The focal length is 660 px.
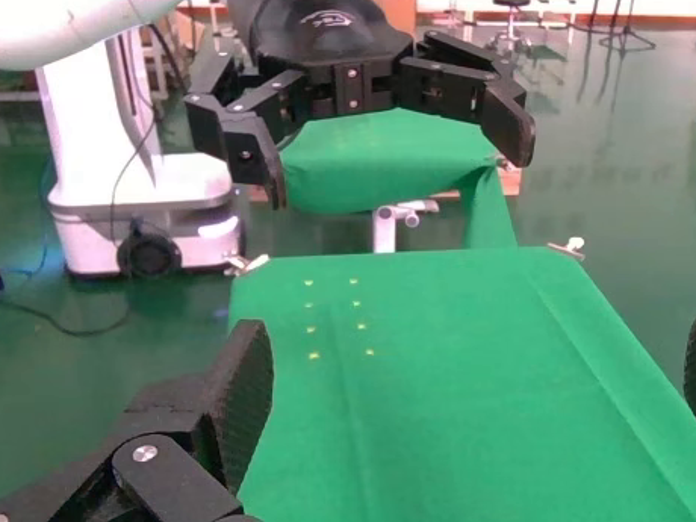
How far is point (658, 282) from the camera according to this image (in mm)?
1988

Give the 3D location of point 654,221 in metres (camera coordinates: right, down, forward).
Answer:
(1.127, -0.148, 2.313)

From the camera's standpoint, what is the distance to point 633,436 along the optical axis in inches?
27.57

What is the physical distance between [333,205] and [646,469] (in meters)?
0.957

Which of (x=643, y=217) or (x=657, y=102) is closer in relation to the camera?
(x=643, y=217)

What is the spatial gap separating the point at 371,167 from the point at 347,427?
0.808 meters

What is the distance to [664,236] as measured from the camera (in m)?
2.212

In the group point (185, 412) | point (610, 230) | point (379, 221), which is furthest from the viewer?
point (610, 230)

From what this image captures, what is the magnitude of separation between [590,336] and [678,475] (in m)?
0.256

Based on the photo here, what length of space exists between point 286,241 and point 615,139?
5.486ft

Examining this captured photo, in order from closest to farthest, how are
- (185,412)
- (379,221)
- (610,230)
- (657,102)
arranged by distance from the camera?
(185,412) → (379,221) → (610,230) → (657,102)

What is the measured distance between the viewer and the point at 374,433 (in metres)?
0.738

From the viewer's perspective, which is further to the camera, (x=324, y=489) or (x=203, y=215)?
(x=203, y=215)

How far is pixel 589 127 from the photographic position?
3104mm

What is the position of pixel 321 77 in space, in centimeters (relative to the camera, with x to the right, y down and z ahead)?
(-1.0, -8.0, 29.7)

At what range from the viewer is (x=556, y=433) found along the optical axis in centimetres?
71.8

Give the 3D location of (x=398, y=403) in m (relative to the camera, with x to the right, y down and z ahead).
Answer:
(0.062, 0.170, 0.781)

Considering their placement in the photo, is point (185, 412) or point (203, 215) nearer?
point (185, 412)

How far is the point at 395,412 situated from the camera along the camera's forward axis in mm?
767

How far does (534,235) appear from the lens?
2.294 meters

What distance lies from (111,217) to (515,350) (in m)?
1.476

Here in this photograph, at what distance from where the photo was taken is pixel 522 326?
904 mm

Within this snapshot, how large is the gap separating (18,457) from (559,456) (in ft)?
4.017
